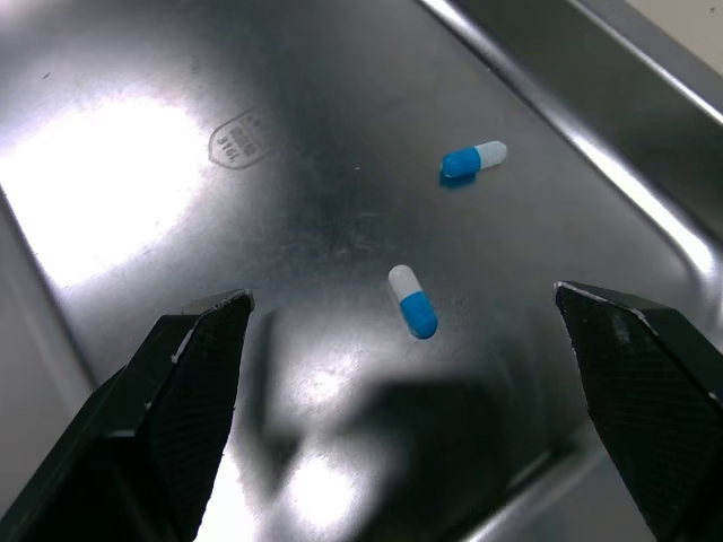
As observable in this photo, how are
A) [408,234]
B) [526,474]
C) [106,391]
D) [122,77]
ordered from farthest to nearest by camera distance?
1. [122,77]
2. [408,234]
3. [526,474]
4. [106,391]

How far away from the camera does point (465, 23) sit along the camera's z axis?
0.513 ft

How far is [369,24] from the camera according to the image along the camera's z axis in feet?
0.529

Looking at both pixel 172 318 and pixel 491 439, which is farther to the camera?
pixel 491 439

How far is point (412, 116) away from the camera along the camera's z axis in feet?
0.477

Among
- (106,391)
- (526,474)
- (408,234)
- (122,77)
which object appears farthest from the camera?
(122,77)

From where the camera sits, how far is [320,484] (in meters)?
0.107

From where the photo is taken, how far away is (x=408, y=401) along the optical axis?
0.113 metres

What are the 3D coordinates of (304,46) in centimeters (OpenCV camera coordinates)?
(-2.1, -8.1, 15.8)

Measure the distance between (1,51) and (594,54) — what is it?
0.204m

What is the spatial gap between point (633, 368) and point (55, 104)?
7.30 inches

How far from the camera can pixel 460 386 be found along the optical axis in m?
0.114

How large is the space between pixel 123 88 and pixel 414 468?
0.154 m

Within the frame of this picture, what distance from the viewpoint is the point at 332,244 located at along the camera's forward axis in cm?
12.9

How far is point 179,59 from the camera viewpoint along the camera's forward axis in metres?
0.157

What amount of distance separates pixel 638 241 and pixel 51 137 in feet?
0.619

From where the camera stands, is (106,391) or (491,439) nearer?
(106,391)

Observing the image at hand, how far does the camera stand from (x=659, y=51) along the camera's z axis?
0.123 meters

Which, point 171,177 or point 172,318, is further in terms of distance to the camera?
point 171,177

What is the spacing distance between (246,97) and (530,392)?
12.8cm

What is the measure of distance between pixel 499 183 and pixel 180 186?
0.099m

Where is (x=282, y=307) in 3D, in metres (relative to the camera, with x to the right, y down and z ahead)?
(-0.022, 0.010, 0.122)

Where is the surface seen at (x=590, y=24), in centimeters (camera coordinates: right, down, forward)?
(6.8, -7.4, 13.0)
